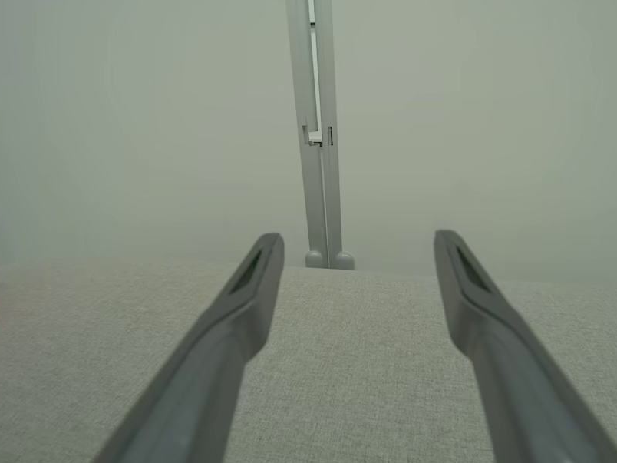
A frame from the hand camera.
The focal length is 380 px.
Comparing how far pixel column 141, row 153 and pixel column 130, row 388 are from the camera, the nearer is pixel column 130, row 388.
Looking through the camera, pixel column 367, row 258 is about 78.2 centimetres away.
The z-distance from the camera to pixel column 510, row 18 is 53.6 centimetres.
